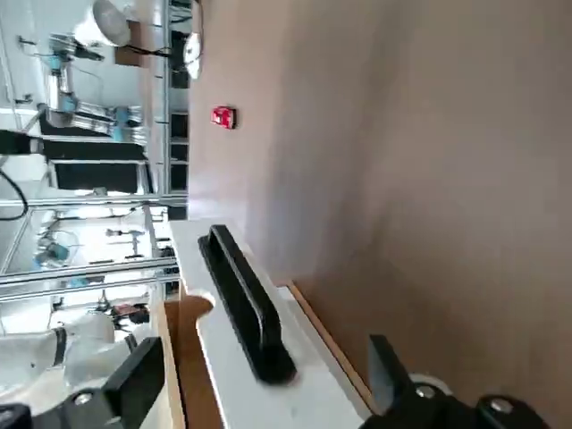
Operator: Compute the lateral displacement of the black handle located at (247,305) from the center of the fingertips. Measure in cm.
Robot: 2.4 centimeters left
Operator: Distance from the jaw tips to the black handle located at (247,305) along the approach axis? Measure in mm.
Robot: 117 millimeters
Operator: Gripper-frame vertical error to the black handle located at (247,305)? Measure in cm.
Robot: 3.0 centimeters down
